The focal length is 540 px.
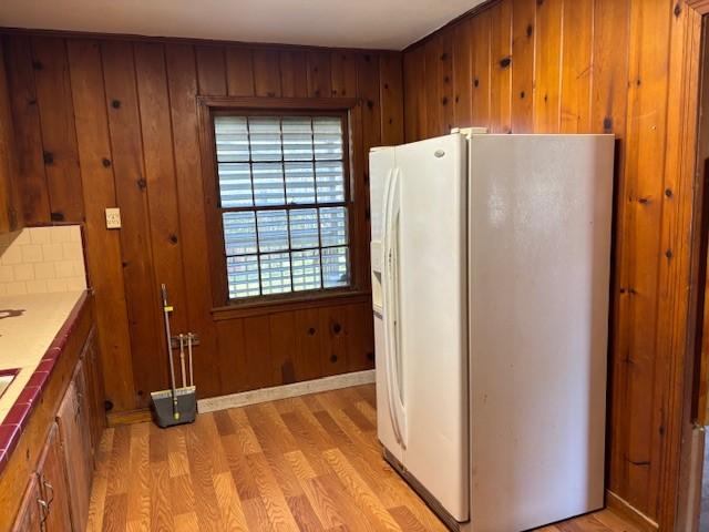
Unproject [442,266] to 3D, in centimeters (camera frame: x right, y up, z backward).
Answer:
(34, 0, -208)

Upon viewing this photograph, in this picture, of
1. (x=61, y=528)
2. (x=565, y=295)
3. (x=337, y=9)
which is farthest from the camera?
(x=337, y=9)

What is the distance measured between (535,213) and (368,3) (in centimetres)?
147

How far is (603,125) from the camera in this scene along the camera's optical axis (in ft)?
7.20

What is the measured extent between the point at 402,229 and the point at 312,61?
5.72 ft

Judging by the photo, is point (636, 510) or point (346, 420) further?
point (346, 420)

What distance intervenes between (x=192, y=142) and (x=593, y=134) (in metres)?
2.29

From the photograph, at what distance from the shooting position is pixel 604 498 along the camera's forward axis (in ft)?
7.73

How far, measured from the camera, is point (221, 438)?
316 cm

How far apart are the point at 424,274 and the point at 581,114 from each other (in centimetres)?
97

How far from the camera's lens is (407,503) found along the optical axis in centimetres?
244

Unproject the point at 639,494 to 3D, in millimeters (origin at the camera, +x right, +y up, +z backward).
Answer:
(1163, -932, -2191)

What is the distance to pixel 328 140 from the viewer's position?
3697 millimetres

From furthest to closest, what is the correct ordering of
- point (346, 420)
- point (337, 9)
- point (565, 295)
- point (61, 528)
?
point (346, 420)
point (337, 9)
point (565, 295)
point (61, 528)

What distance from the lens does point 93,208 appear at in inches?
125

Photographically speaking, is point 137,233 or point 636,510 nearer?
point 636,510

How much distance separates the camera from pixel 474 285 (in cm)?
201

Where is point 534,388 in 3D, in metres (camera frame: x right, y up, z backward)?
(0.72, -0.49, -2.16)

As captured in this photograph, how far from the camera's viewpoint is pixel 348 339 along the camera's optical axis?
3.88 meters

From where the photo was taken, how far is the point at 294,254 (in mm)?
3689

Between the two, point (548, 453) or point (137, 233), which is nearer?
point (548, 453)

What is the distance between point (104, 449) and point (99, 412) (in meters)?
0.21

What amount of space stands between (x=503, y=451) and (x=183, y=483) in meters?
1.58
